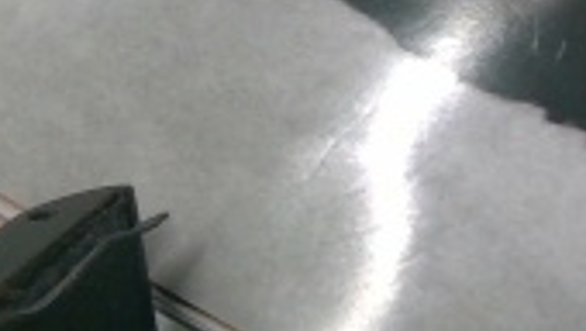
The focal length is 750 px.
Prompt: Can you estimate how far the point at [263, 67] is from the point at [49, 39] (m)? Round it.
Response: 0.03 m

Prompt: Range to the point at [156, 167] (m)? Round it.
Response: 0.10 m

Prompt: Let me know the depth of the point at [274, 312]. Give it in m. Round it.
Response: 0.09 m

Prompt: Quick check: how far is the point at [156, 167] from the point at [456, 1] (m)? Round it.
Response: 0.04 m

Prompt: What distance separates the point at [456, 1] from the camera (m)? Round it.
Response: 0.10 m

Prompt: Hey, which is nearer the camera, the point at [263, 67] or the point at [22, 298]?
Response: the point at [22, 298]

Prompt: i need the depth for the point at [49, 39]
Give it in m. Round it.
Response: 0.11 m

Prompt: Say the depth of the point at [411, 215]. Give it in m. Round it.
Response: 0.09 m

